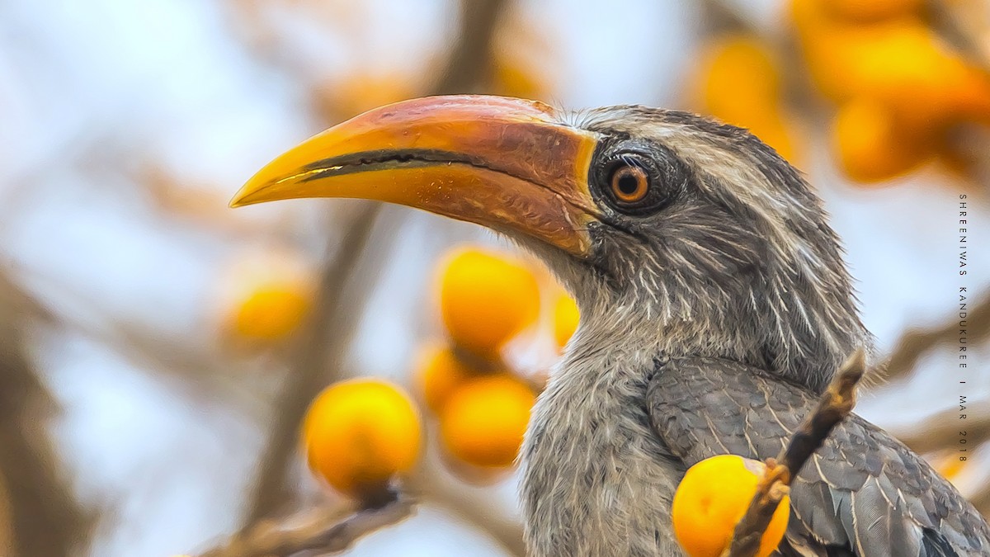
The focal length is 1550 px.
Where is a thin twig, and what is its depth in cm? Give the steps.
Pixel: (797, 455)
Edges: (729, 556), (865, 351)
Apparent size = sqrt((865 - 729)**2 + (556 - 351)**2) = 246 px
Actual size ~ 5.5 cm
Depth = focal length * actual size / apparent size = 1550 * 5.5 / 246 = 34.7 cm
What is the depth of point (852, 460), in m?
0.479
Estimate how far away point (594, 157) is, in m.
0.525
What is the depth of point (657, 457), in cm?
48.4
